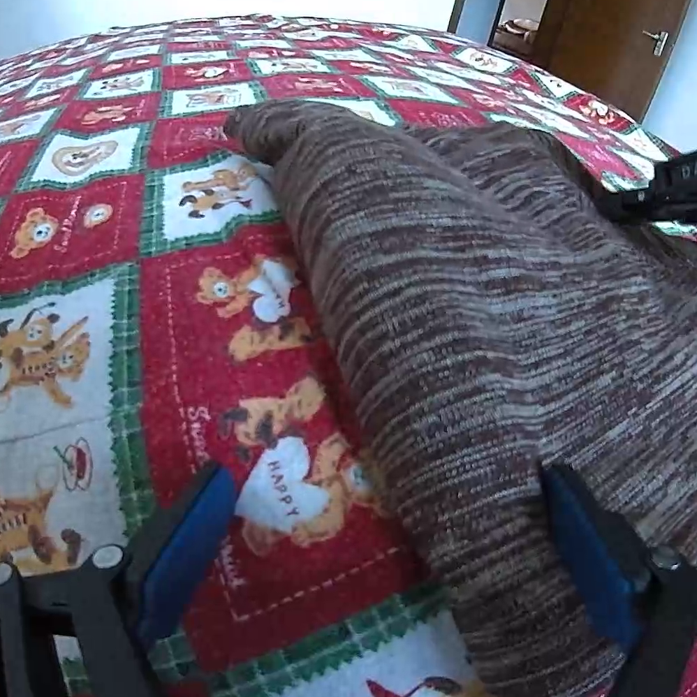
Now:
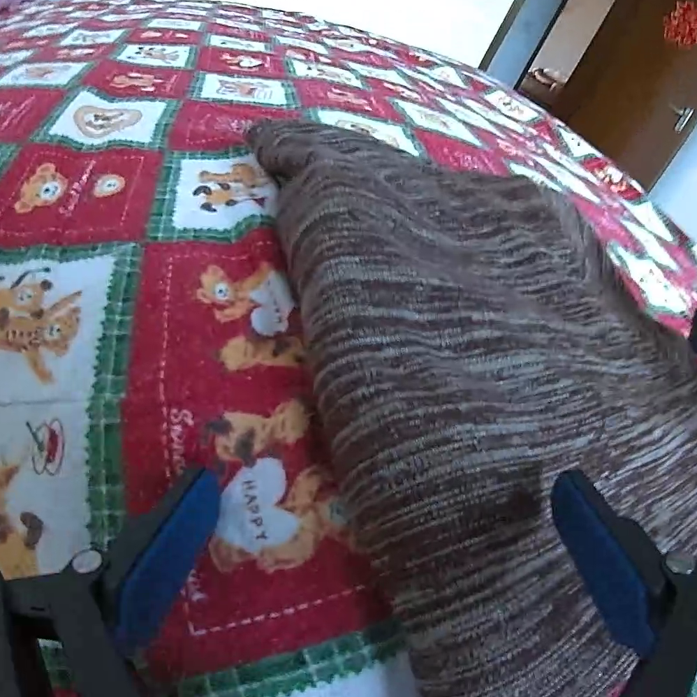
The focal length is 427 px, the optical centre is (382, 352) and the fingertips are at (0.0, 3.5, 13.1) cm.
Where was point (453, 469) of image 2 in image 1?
[485, 421]
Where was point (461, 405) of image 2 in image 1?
[488, 352]
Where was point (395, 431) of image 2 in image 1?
[424, 384]
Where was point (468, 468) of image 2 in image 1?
[500, 420]
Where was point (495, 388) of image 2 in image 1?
[516, 332]
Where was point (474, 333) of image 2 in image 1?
[491, 272]
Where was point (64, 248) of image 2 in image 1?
[64, 281]
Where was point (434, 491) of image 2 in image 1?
[466, 443]
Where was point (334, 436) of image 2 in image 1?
[364, 396]
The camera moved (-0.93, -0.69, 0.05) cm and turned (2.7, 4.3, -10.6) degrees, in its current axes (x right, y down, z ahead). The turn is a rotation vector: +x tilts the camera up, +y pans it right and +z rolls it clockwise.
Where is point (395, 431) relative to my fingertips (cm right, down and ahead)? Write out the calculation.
Match in image 1: (424, 384)
Lens distortion: small
Without the rotation = (424, 384) rotated by (-2.7, -4.3, 10.6) degrees = (384, 408)
Shift in y = 408 - 431 = -23 px
Pixels from centre = 408 - 352 = 56 px
Depth = (focal length * move down - pixels from centre * move ahead) / shift = (427 * (-0.69) - 56 * 0.05) / (-23) = (-294.63 - 2.8) / (-23) = -297.43 / (-23) = 12.9 cm
Right of the camera = (x - centre x) * depth / focal length = (395 - 382) * 12.9 / 427 = 0.4 cm
Down from the camera = (y - centre y) * depth / focal length = (431 - 352) * 12.9 / 427 = 2.4 cm
From the fingertips = (right, down, depth) - fingertips = (0.4, 2.4, 12.9) - (0.0, 3.5, 13.1) = (0.4, -1.1, -0.2) cm
Between the fingers? maybe
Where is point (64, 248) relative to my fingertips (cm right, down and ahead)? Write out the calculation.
Match in image 1: (64, 281)
Lens distortion: too large to triangulate
Estimated depth: about 14.5 cm
Right of the camera: about -14.0 cm
Down from the camera: about -4.6 cm
From the fingertips = (right, down, depth) - fingertips = (-14.0, -4.6, 14.5) - (0.0, 3.5, 13.1) = (-14.0, -8.1, 1.4) cm
Between the fingers? no
